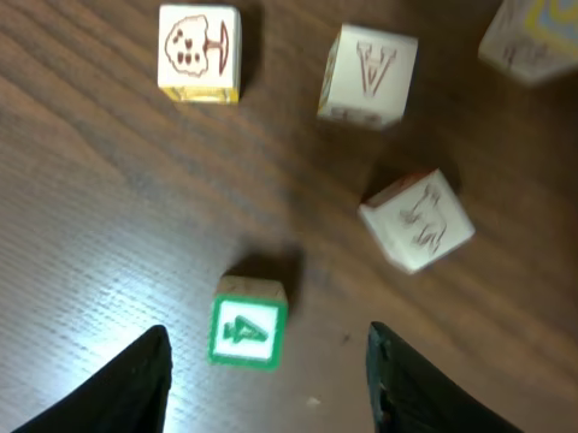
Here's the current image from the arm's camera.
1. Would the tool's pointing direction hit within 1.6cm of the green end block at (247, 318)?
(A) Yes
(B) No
B
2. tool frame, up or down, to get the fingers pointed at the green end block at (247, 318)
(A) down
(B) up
A
